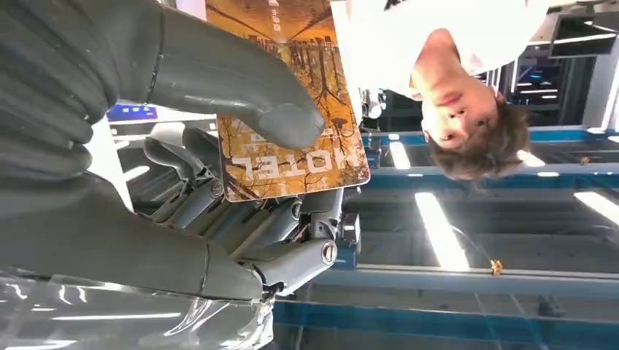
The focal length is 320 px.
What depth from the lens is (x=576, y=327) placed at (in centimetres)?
190.5

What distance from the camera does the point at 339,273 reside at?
2.37 meters

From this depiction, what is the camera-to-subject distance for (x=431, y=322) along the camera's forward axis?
2007 millimetres

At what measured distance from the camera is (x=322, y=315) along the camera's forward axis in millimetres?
2131

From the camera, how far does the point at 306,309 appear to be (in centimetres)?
216.3

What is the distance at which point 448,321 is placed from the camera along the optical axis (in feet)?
6.54

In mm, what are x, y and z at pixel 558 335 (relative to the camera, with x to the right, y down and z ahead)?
(1525, 970, 1918)

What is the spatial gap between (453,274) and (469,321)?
33.8 cm

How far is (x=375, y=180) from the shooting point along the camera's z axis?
3.93 metres

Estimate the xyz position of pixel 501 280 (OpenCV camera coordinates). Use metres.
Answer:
(1.327, 0.719, 2.176)

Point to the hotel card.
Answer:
(340, 111)

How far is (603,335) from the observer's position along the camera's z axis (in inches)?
73.97
